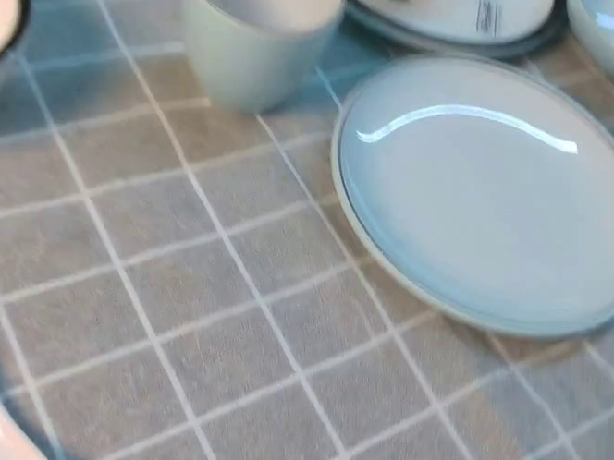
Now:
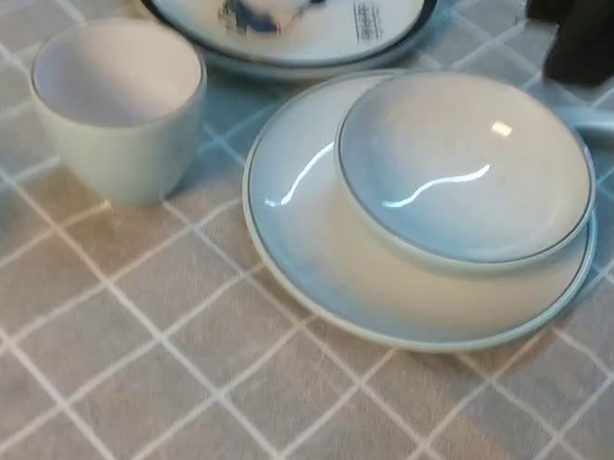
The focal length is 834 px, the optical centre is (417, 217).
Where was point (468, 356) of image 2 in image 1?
[498, 339]
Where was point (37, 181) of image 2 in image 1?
[150, 60]
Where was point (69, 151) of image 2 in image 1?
[197, 36]
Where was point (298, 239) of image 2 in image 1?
[372, 185]
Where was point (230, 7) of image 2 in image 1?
out of view
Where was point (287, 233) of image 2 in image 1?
[365, 174]
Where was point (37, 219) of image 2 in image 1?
[141, 93]
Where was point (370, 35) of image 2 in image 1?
[488, 28]
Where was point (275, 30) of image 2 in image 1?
out of view
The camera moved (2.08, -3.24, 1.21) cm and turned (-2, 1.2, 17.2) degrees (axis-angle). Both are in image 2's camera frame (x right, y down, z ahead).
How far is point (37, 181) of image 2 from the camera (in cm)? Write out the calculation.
Match in image 1: (150, 60)
Lens distortion: small
Without the rotation = (150, 60) rotated by (2, -1.2, -17.2) degrees = (90, 119)
Parallax in y = 119 - 181 = -62 px
Pixels from centre = 119 - 217 = -98 px
Depth = (focal length * move down - pixels from centre * move ahead) / parallax = (834 * (-3.24) - (-98) * 1.21) / (-62) = (-2702.16 - (-118.58)) / (-62) = -2583.58 / (-62) = 41.7 cm
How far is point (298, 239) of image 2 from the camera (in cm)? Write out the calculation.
Match in image 1: (372, 185)
Lens distortion: small
Without the rotation = (372, 185) rotated by (2, -1.2, -17.2) degrees = (343, 174)
Parallax in y = 174 - 239 = -65 px
Pixels from centre = 174 - 217 = -43 px
Depth = (focal length * move down - pixels from centre * move ahead) / parallax = (834 * (-3.24) - (-43) * 1.21) / (-65) = (-2702.16 - (-52.03)) / (-65) = -2650.13 / (-65) = 40.8 cm
